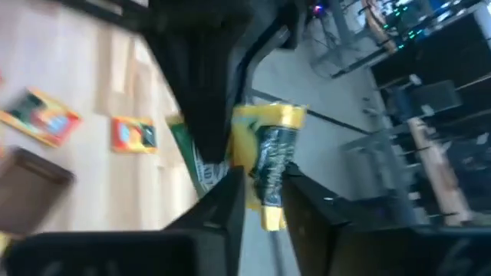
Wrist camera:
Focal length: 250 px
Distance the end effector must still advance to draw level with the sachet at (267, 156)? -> 8mm
